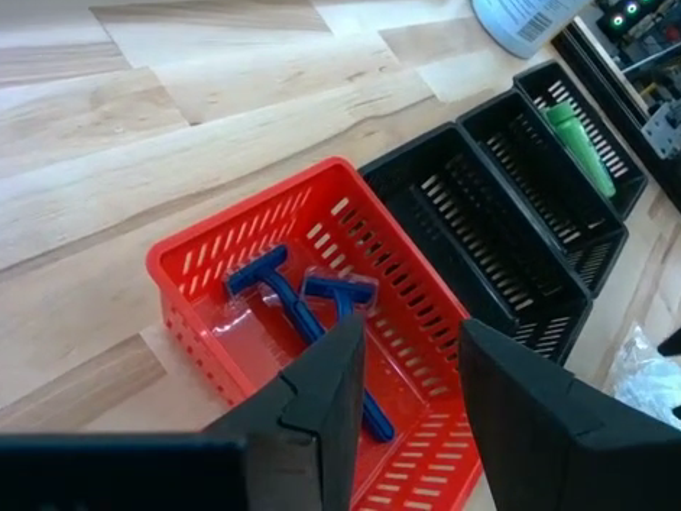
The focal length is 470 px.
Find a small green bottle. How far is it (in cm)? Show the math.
Location: (560, 113)
Edge pixels: (555, 106), (610, 197)
Size in the image = sqrt((610 - 555)**2 + (197 - 106)**2) = 106 px
Actual size ~ 9.9 cm
Depth = focal length * actual size / size in the image = 470 * 9.9 / 106 = 43.9 cm
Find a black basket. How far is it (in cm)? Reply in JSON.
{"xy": [460, 212], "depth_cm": 33.5}
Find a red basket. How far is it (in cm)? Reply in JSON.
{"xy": [318, 213], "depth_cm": 24.9}
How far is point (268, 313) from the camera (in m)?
0.24
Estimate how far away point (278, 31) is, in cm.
34.2
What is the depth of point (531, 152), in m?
0.41
